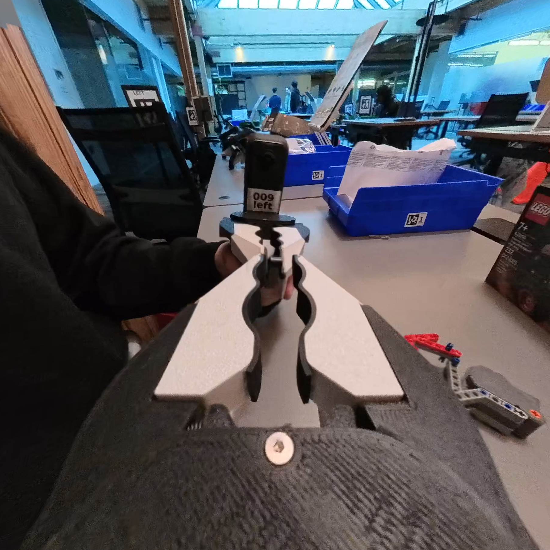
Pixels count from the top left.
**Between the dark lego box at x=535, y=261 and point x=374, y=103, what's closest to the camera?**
dark lego box at x=535, y=261

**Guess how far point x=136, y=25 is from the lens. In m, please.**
4.83

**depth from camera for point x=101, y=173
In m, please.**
1.14

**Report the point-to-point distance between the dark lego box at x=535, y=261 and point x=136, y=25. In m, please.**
7.26

